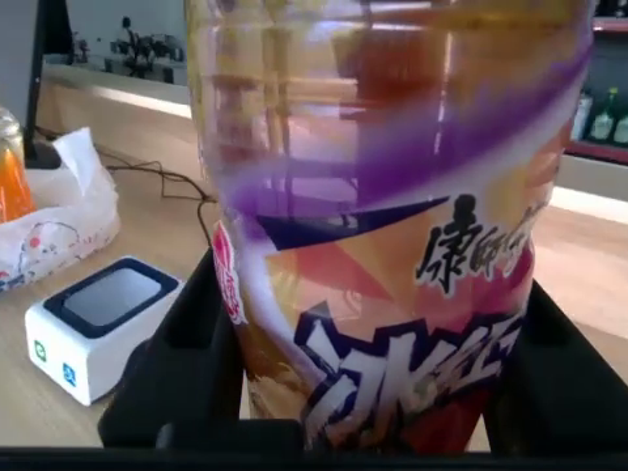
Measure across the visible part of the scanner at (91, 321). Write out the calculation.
Physical span ≈ 12.1 cm
Endpoints: (50, 375), (140, 260)
Span in the image = √((140 - 50)² + (375 - 260)²) = 146 px
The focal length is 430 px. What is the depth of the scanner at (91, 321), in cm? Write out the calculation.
Depth = focal length · physical span / span in the image = 430 · 12.1 / 146 = 35.6 cm
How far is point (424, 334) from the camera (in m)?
0.068
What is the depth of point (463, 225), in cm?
6.2
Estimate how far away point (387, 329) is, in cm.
6.7
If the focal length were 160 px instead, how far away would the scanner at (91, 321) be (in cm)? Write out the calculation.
Depth = focal length · physical span / span in the image = 160 · 12.1 / 146 = 13.3 cm
